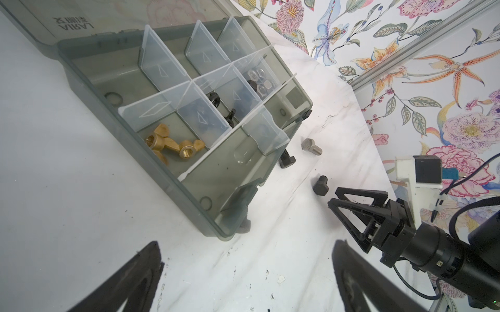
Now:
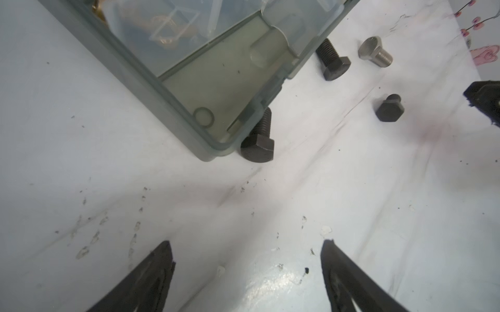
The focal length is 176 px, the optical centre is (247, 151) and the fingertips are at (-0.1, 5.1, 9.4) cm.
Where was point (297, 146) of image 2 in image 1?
[263, 218]
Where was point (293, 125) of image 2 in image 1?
[260, 203]
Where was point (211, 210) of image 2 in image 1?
[208, 271]
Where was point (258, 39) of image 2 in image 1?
[240, 144]
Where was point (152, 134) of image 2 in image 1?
[174, 218]
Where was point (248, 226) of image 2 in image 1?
[231, 281]
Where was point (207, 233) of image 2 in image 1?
[205, 288]
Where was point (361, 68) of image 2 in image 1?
[303, 157]
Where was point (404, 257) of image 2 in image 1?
[332, 296]
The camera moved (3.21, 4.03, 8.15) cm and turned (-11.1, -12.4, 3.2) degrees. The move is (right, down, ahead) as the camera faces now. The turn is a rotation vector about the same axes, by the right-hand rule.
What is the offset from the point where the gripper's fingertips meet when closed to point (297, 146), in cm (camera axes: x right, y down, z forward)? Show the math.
Same point in image 1: (263, 218)
Lens distortion: small, but non-square pixels can throw off triangulation
Depth by eye ≈ 16.1 cm
Right of the camera = (x − centre x) × depth / focal length = (297 − 247) × 16.1 / 176 = 4.6 cm
Down from the camera = (y − centre y) × depth / focal length = (146 − 151) × 16.1 / 176 = -0.5 cm
From the fingertips = (right, down, depth) − fingertips = (4.6, -0.5, 16.1) − (-0.1, 5.1, 9.4) = (4.7, -5.6, 6.7) cm
Is that point where the fingertips would close? no
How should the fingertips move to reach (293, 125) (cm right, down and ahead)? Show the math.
Same point in image 1: (260, 203)
Lens distortion: small, but non-square pixels can throw off triangulation
Depth by eye ≈ 16.5 cm
Right of the camera ≈ 4.3 cm
Down from the camera ≈ -2.2 cm
From the fingertips = (right, down, depth) − fingertips = (4.3, -2.2, 16.5) − (-0.1, 5.1, 9.4) = (4.4, -7.3, 7.1) cm
Is that point where the fingertips would close? no
